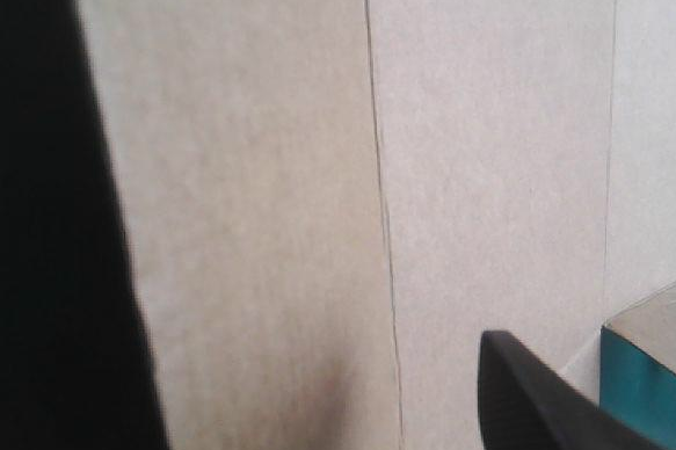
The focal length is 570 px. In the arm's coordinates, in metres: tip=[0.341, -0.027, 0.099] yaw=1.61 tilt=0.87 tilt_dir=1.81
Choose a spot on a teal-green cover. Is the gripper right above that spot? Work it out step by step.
Teal-green cover: at (642, 392)
Where the gripper would land: (292, 344)
Error right in the picture ≈ 0.275 m
Error up in the picture ≈ -0.126 m
Picture right, in the arm's axes = (cos(yaw), sin(yaw)) = (cos(1.61), sin(1.61)) = (-0.039, 0.999)
Picture up, in the arm's axes = (-sin(yaw), cos(yaw)) = (-0.999, -0.039)
Move = error right × picture right + error up × picture up = 0.275 × (-0.039, 0.999) + (-0.126) × (-0.999, -0.039) = (0.115, 0.280) m
New position = tip + move = (0.341, -0.027) + (0.115, 0.280) = (0.456, 0.253) m
Length of the move = √(0.115² + 0.280²) = 0.303 m
Lined up (within 0.02 m)? 0.303 ≥ 0.02, so no
